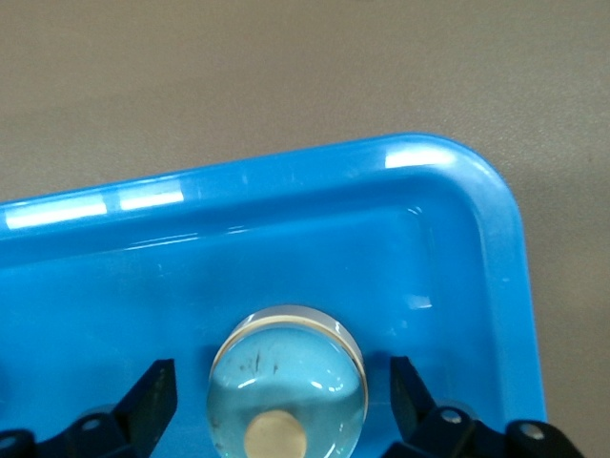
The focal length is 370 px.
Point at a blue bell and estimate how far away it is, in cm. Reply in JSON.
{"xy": [289, 387], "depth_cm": 12.2}
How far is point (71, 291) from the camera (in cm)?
16.3
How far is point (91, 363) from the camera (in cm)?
16.5
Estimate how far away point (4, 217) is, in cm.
13.0
